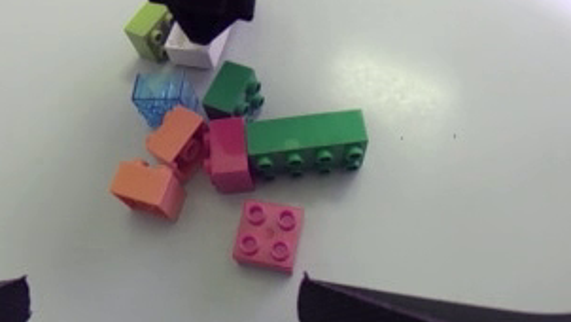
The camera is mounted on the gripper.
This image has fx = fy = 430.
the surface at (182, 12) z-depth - 211 mm
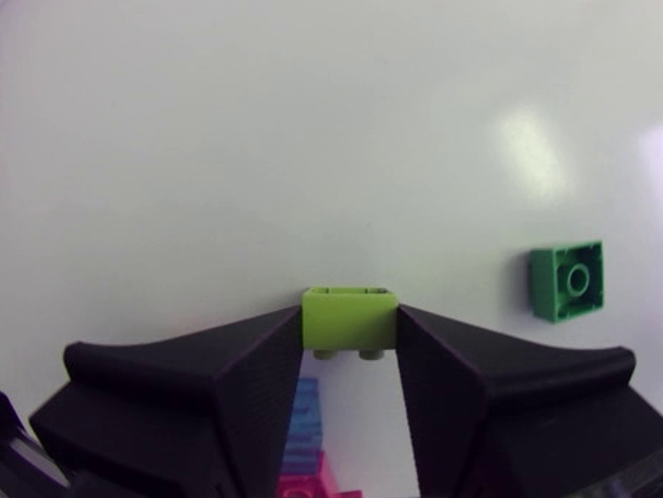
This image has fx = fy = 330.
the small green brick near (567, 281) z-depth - 110 mm
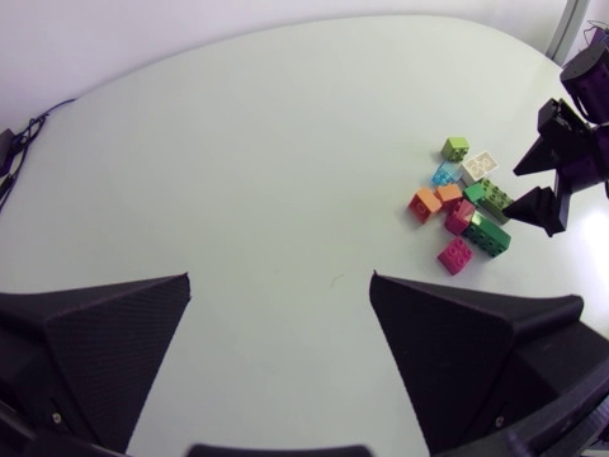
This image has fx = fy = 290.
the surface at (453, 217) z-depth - 314 mm
